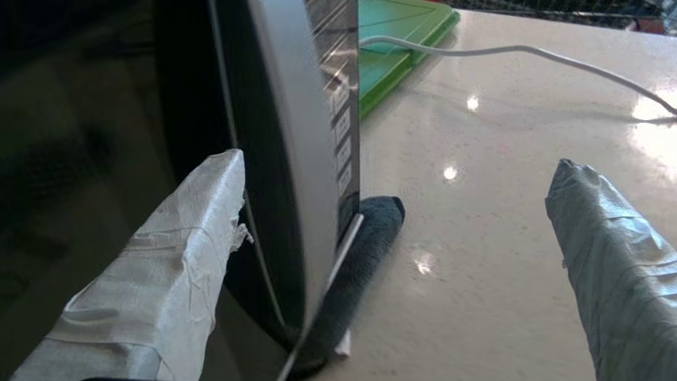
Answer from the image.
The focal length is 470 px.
The distance separating point (377, 193) and the curved silver handle at (281, 105) is roughly 0.290 m.
From the viewpoint of this photo, point (638, 298) is 0.085 m away.
Seen from the camera, the curved silver handle at (281, 105) lies at a depth of 0.159 m.
Of the green tray at (404, 17) and point (489, 175), the lower depth value goes to point (489, 175).
Between point (655, 80) and point (386, 209), the one closer to the camera is point (386, 209).
